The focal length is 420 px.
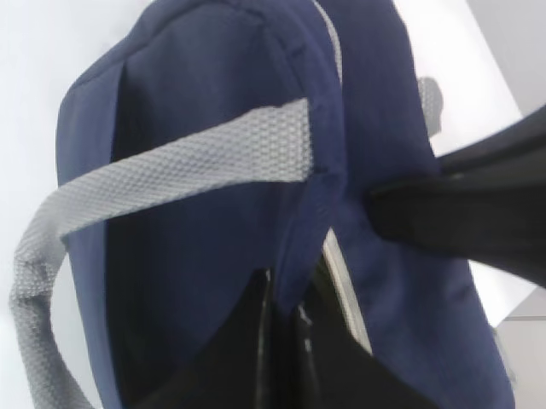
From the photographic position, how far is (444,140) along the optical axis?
598 millimetres

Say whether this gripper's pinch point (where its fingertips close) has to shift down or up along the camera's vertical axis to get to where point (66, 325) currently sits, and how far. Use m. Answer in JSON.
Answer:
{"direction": "down", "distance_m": 0.064}

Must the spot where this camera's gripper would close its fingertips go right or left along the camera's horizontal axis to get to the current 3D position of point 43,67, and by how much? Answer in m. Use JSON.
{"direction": "left", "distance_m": 0.191}

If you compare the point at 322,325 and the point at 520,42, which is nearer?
the point at 322,325

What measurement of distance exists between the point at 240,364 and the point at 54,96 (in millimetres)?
341

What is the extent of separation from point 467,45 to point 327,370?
741 mm

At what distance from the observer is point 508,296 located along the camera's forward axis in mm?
590

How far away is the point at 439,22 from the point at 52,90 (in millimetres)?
574

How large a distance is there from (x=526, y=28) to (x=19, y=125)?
729 mm

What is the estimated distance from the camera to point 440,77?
0.631m

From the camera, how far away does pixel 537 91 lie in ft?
2.331

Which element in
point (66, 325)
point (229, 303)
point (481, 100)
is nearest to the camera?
point (229, 303)

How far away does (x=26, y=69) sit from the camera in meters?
0.340

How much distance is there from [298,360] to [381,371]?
0.62 inches

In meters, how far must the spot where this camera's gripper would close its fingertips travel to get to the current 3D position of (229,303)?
0.034

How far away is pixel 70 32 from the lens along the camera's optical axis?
0.367 meters

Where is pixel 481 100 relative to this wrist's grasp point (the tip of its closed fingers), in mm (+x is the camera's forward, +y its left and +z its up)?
(552, -328, 178)

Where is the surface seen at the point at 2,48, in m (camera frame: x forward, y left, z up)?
(0.336, 0.215, 0.113)

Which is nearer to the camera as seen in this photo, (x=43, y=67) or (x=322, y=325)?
(x=322, y=325)

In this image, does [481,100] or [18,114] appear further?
[481,100]

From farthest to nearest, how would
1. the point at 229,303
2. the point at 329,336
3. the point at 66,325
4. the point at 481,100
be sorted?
the point at 481,100 > the point at 66,325 > the point at 229,303 > the point at 329,336

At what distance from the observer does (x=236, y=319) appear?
3.50 inches

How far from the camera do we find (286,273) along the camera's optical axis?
0.329 ft

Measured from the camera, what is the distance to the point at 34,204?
12.58 inches

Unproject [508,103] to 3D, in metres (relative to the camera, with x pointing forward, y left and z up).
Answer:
(0.712, -0.396, 0.147)

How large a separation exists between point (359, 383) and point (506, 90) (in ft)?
2.558

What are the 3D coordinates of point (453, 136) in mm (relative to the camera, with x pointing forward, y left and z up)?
(610, -260, 78)
